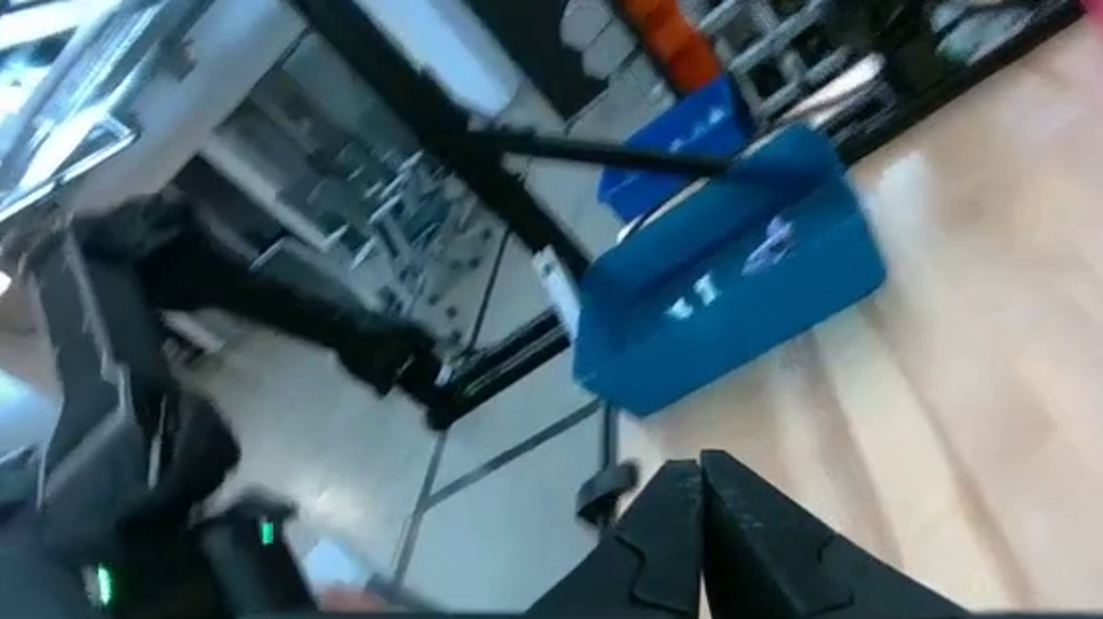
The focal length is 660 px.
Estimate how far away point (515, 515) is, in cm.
209.2
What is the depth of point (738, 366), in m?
0.513
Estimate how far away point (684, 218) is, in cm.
61.7
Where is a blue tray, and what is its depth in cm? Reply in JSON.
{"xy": [684, 272], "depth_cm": 64.4}
